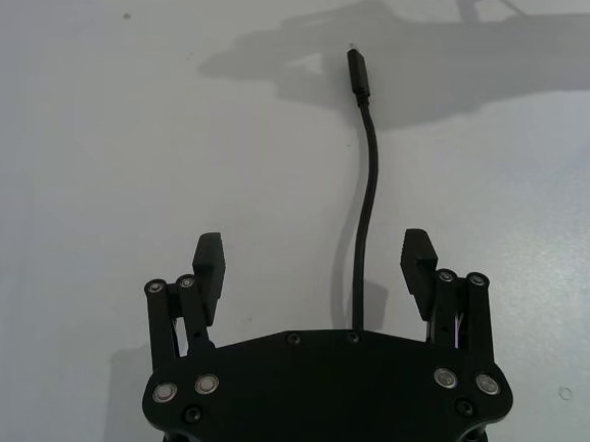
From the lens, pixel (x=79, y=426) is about 184 mm away.
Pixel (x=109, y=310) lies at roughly 207 mm from the camera.
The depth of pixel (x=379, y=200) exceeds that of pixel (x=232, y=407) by 115 mm.
